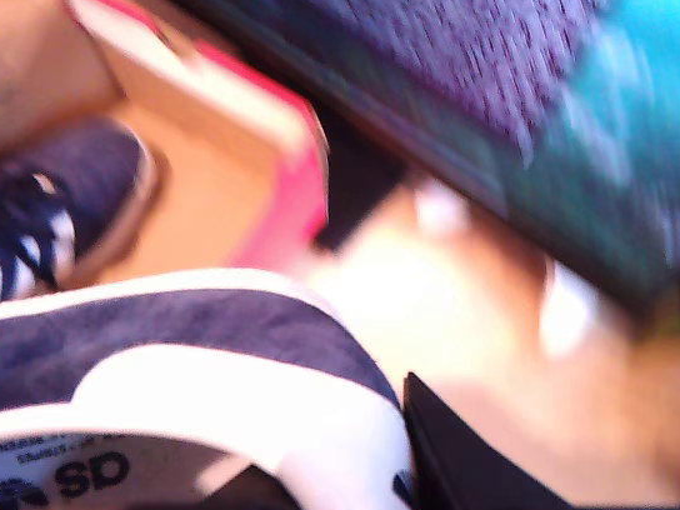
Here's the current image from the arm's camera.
How far does the camera sit from pixel <341, 110> (centimeters)? Answer: 36.1
I'm trying to figure out if pixel <323, 476> or pixel <1, 215> is closer to the camera. Which? Answer: pixel <323, 476>
Is pixel <556, 224> nearer to the point the photo was taken from than pixel <333, 291>? Answer: Yes.
Looking at this photo, what's the depth of pixel <485, 320> (centimeters)? Answer: 43.2
What's the distance to pixel <478, 335> from the camera position (centimeters)? Answer: 42.6
Find the real distance, not the image one, between pixel <323, 476> and pixel <333, 291>. In centimeters, please. Answer: 36.2
